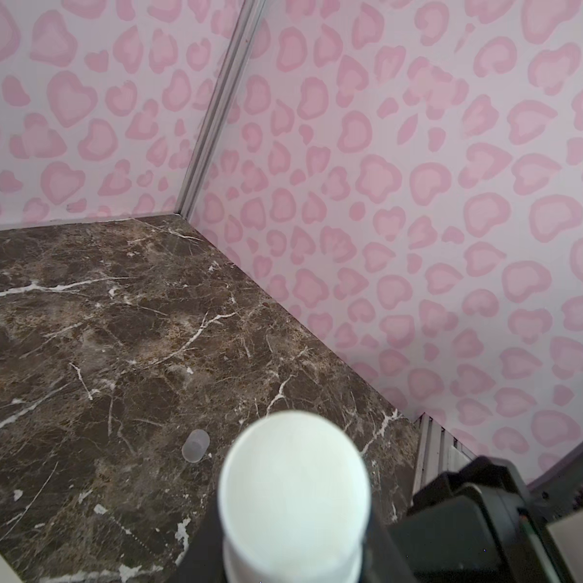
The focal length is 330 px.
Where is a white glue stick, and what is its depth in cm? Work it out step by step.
Location: (293, 485)
Edge pixels: (217, 496), (370, 496)
Size in the image = 370 - 217 = 153 px
Actual size ~ 2.4 cm
Distance = focal length * actual size / size in the image = 330 * 2.4 / 153 = 5.2 cm
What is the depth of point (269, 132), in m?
0.71
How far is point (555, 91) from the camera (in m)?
0.50
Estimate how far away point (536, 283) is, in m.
0.56
